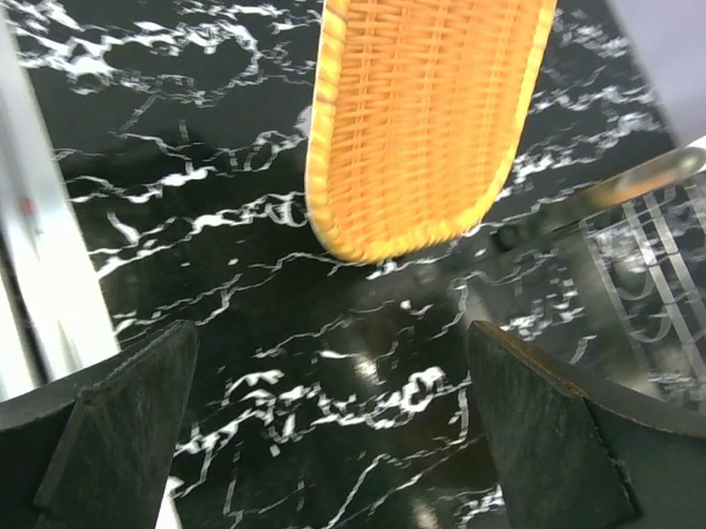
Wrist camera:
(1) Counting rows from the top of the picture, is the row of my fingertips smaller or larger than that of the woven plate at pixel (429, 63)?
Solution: larger
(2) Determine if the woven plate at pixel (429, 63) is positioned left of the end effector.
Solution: no
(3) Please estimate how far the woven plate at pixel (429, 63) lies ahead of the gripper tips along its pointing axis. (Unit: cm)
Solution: 17.1
